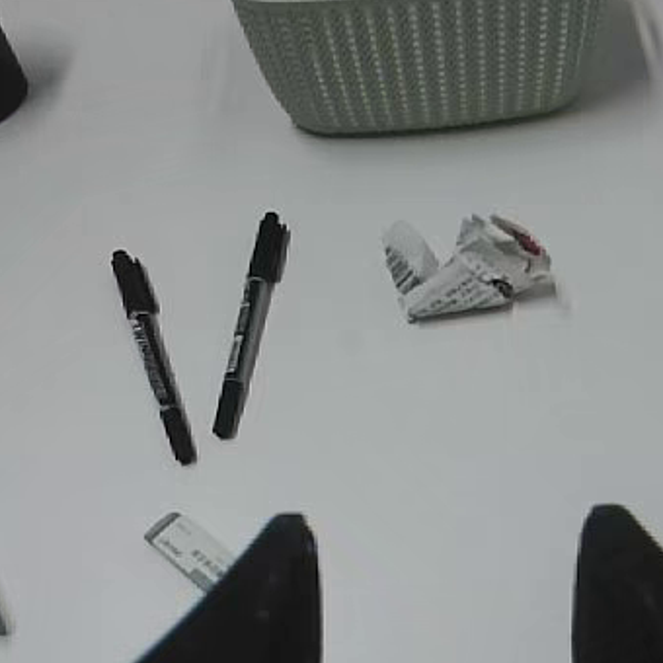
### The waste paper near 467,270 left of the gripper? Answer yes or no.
No.

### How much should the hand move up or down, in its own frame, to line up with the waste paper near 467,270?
Down: 0.059 meters.

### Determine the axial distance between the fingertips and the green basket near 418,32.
Approx. 0.403 meters.

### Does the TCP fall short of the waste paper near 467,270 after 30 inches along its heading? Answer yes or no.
No.

